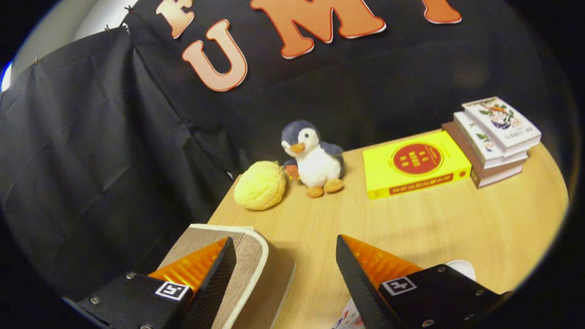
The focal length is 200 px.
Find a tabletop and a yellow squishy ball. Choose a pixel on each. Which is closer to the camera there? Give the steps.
Tabletop: pixel (436, 223), depth ≈ 30.0 cm
Yellow squishy ball: pixel (259, 186), depth ≈ 55.5 cm
Comparison: 30.0 < 55.5
Answer: tabletop
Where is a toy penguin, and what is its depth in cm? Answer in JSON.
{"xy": [313, 158], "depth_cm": 52.9}
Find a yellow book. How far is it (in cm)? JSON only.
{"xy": [415, 163], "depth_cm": 42.7}
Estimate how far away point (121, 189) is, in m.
0.719
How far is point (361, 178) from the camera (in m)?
0.535
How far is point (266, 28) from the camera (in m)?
0.564
